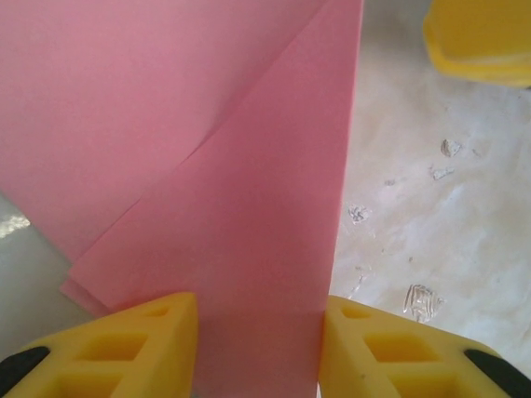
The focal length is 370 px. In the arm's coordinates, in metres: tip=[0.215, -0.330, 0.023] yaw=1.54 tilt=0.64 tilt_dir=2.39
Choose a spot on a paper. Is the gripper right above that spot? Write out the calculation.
Paper: at (241, 185)
Going straight down, the gripper lands at: (255, 311)
Offset right in the picture ≈ -0.002 m
Offset up in the picture ≈ 0.032 m
Picture right, in the arm's axes = (cos(yaw), sin(yaw)) = (cos(1.54), sin(1.54)) = (0.031, 1.000)
Picture up, in the arm's axes = (-sin(yaw), cos(yaw)) = (-1.000, 0.031)
Move = offset right * picture right + offset up * picture up = -0.002 * (0.031, 1.000) + 0.032 * (-1.000, 0.031) = (-0.032, -0.001) m
New position = tip + move = (0.215, -0.330) + (-0.032, -0.001) = (0.183, -0.331) m
Length of the move = sqrt((-0.032)^2 + (-0.001)^2) = 0.032 m
Lined up (within 0.02 m)? 0.032 >= 0.02, so no
